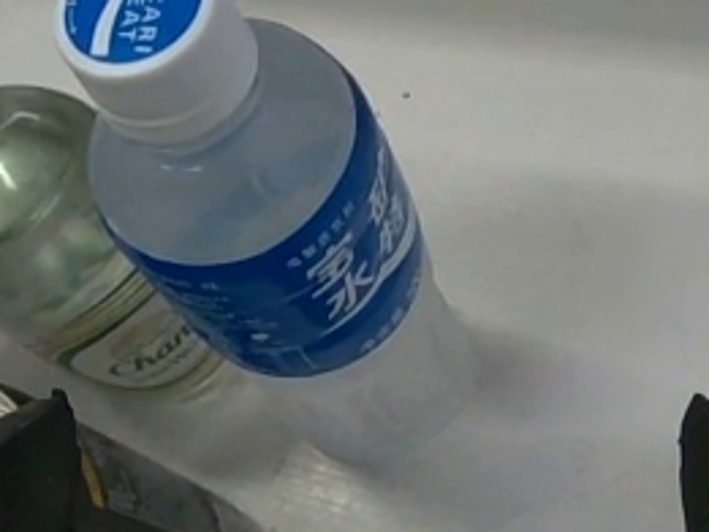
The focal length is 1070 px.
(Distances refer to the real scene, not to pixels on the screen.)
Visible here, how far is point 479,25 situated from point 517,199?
7.6cm

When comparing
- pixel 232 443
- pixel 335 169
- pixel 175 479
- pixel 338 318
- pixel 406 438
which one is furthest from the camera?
pixel 232 443

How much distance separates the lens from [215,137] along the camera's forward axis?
195mm

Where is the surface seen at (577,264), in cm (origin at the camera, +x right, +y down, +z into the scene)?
(7.7, 0.0, 36.6)

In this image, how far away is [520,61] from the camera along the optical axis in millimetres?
402

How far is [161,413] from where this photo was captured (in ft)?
1.239

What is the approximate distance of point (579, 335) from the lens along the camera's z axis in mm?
356

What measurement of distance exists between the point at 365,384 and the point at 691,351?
125mm

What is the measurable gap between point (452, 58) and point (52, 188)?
18.7 cm

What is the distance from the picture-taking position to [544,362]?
355mm

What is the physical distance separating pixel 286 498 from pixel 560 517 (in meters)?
0.091

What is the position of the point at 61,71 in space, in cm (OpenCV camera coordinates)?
(-11.9, -7.9, 44.5)

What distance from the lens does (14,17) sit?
462 millimetres

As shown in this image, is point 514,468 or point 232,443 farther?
point 232,443

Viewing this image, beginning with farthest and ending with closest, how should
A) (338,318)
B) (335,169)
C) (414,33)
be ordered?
(414,33) → (338,318) → (335,169)

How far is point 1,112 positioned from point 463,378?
0.163m

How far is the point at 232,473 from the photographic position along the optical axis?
364 mm

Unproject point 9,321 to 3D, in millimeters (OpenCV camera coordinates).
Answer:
(-93, 15, 293)

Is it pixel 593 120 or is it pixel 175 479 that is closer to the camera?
pixel 175 479

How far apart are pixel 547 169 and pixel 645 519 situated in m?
0.128

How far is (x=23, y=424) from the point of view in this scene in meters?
0.135

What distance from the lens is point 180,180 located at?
204 mm

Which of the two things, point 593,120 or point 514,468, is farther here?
point 593,120
